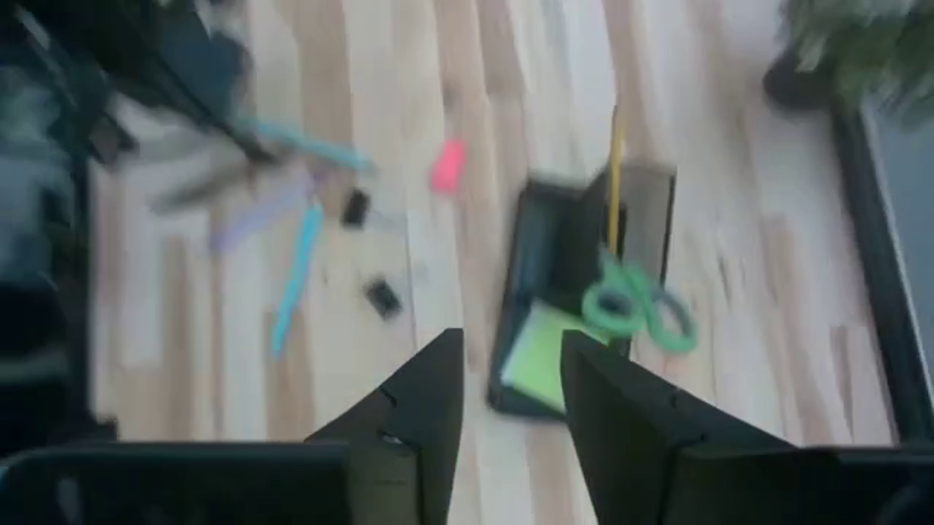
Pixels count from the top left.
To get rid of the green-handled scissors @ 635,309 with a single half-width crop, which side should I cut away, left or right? Right
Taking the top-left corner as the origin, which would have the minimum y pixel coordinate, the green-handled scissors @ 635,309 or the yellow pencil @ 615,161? The yellow pencil
